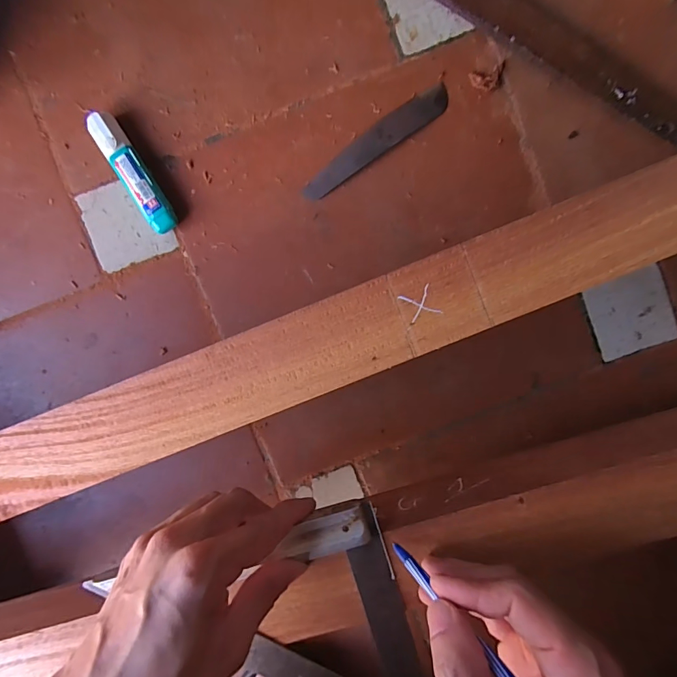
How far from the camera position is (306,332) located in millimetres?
252

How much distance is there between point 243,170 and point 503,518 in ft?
1.082

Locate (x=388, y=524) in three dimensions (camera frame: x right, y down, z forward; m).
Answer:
(0.033, 0.121, 0.267)

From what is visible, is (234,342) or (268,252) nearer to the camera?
(234,342)

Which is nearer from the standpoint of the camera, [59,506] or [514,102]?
[514,102]

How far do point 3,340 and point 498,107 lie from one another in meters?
0.474

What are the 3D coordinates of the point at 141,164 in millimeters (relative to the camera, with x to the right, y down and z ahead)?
(-165, -146, 343)

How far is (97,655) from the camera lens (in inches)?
7.61

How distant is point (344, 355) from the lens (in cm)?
25.3

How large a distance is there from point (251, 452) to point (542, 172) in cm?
34.6

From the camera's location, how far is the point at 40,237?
0.356 metres

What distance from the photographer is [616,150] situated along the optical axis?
0.331 meters

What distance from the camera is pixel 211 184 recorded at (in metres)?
0.349

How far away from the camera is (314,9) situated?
335 millimetres

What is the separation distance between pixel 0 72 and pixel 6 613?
0.434 metres

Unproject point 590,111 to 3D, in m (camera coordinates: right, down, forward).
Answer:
(0.204, -0.184, 0.331)

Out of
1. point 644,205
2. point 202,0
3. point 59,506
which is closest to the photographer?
point 644,205

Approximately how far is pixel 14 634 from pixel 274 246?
330 millimetres

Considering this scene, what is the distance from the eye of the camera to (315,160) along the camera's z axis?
0.346 meters

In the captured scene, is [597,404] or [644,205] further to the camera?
[597,404]

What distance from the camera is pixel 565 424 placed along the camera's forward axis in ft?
1.157

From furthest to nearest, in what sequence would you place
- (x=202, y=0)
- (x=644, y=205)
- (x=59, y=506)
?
(x=59, y=506), (x=202, y=0), (x=644, y=205)

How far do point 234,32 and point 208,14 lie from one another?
0.083 ft
